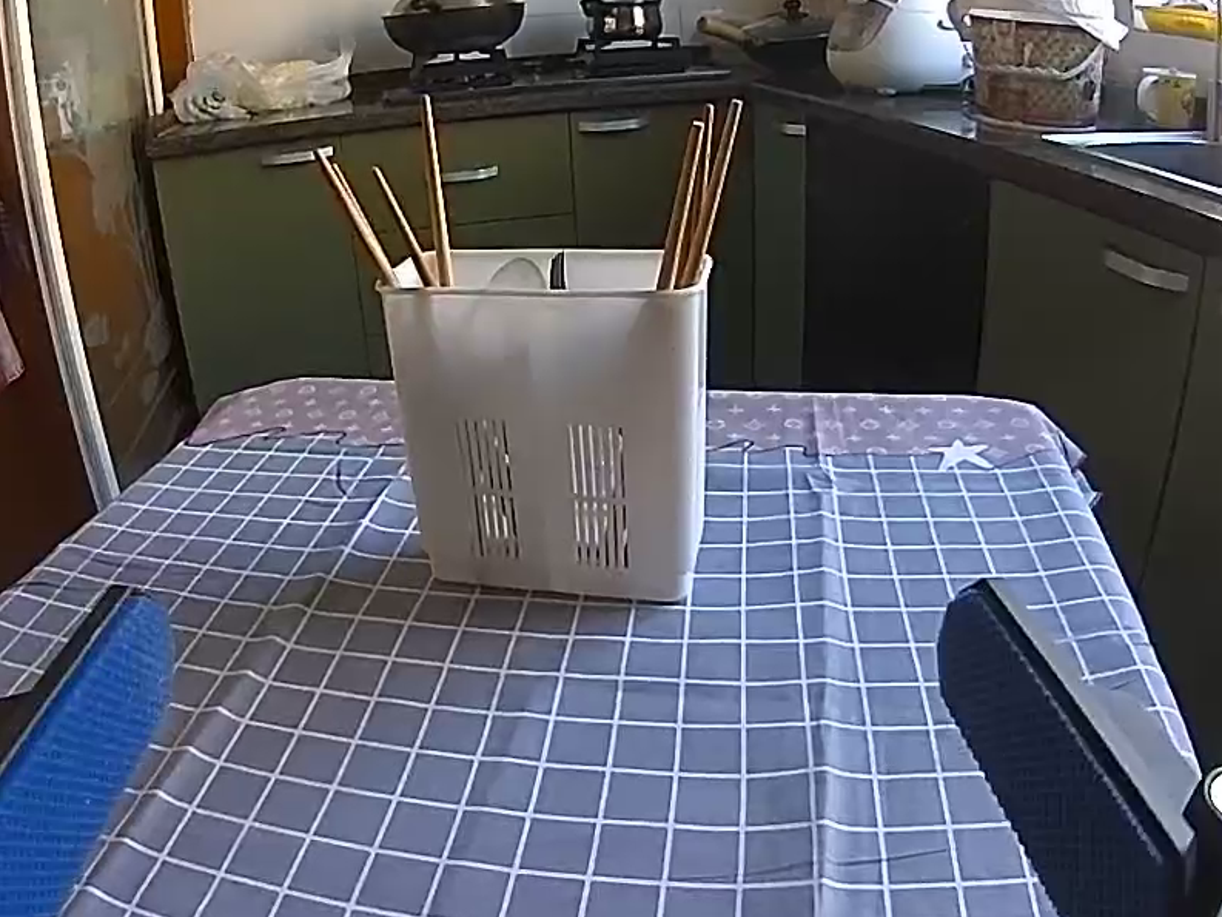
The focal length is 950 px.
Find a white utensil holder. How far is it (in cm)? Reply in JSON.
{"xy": [555, 410], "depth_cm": 41.4}
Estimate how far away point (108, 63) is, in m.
1.666
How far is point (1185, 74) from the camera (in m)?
1.227
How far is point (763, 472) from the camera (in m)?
0.551
